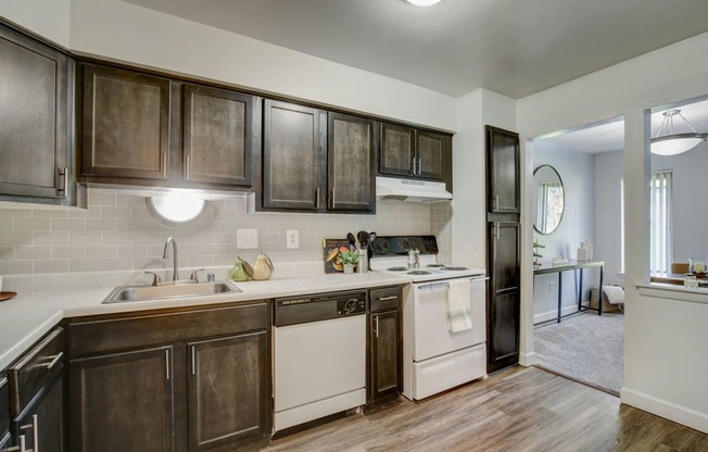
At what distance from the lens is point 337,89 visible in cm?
242

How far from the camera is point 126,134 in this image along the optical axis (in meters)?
1.81

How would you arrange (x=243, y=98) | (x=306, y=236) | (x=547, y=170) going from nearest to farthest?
(x=243, y=98), (x=306, y=236), (x=547, y=170)

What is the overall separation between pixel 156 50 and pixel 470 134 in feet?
8.26

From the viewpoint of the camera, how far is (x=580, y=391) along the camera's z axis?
2.55 meters

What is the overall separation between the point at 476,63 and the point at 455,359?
234 centimetres

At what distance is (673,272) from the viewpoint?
396cm

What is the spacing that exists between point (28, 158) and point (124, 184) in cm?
39

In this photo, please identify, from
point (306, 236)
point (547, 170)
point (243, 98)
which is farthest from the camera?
point (547, 170)

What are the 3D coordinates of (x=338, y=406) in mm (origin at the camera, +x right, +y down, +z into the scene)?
(-106, 1216, 2129)

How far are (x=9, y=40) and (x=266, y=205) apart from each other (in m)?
1.41

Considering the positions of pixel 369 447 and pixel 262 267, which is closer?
pixel 369 447

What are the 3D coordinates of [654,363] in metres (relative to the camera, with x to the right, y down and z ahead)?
(2.16, 0.99, 2.27)

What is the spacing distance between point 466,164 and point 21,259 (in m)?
3.30

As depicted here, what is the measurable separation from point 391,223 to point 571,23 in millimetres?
1948

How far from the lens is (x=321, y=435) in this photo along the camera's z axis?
202 centimetres

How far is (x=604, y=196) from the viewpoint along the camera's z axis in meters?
5.25

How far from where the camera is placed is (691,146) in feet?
10.3

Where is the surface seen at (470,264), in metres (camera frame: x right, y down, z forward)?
(1.10, 0.36, 2.98)

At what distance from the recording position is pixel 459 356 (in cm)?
261

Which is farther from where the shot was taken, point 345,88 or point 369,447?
point 345,88

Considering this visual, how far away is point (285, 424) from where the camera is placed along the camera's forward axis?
1.95 meters

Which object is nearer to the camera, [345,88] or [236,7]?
[236,7]
